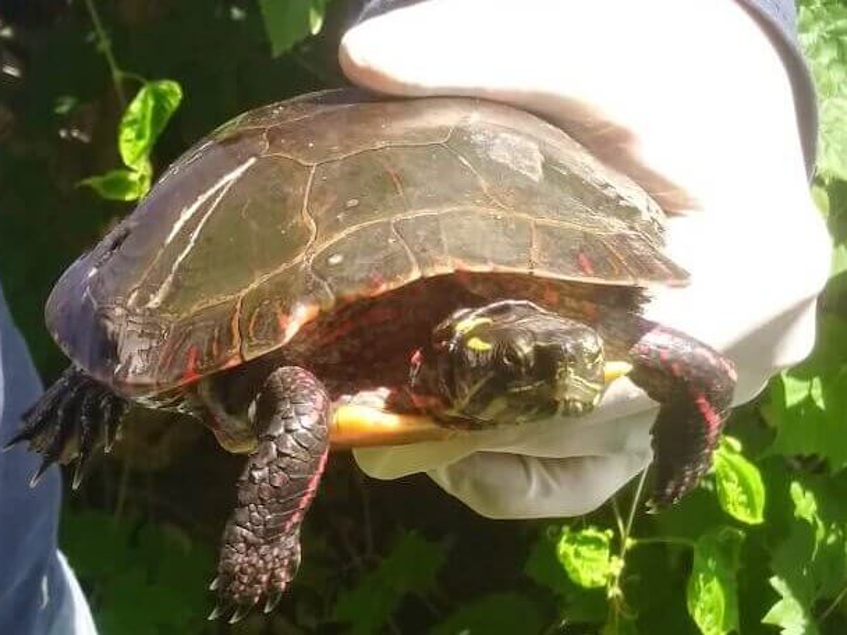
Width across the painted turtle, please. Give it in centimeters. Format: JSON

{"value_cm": 12.5}

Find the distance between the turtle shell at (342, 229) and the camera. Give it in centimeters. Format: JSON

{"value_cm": 36.3}

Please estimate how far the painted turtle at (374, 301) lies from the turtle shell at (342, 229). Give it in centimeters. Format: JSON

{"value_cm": 1.8}

